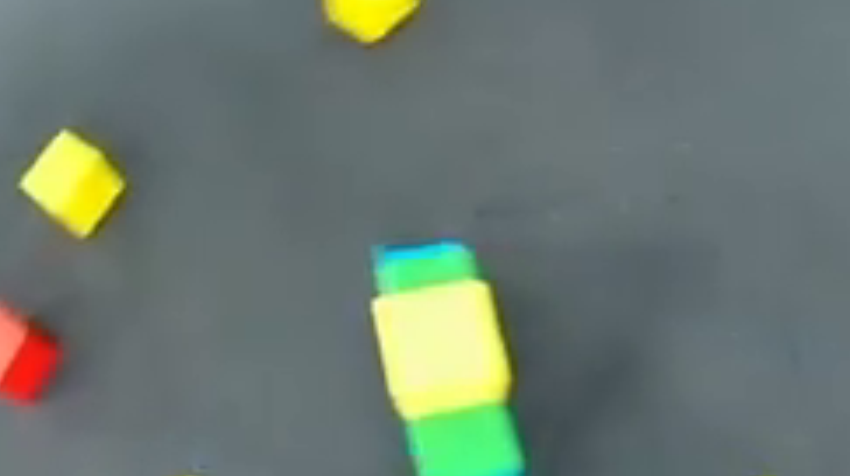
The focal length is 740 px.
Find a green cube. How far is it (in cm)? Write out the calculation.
Pixel: (456, 449)
Edges: (413, 455), (517, 438)
Apparent size = √((517 - 413)² + (455 - 438)²) = 105 px
Actual size ≈ 3.3 cm
Depth = focal length · actual size / apparent size = 740 · 3.3 / 105 = 23.3 cm
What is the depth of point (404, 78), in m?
0.351
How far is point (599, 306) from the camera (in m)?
0.309
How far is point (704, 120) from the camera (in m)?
0.349
